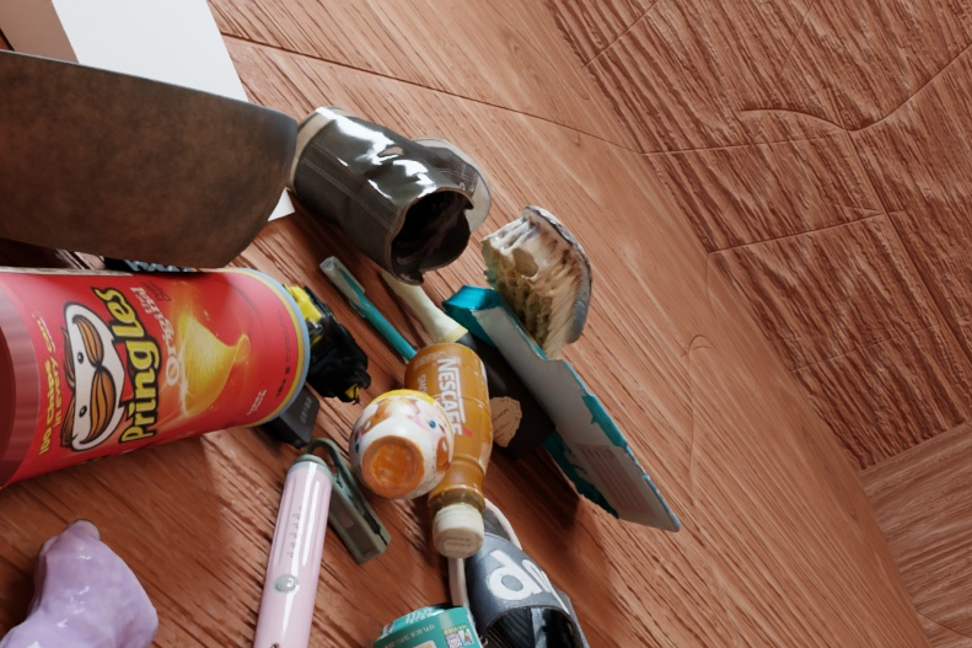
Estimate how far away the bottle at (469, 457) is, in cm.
76.2
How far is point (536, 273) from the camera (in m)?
0.914
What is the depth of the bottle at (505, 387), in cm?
89.4
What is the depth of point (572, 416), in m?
0.901
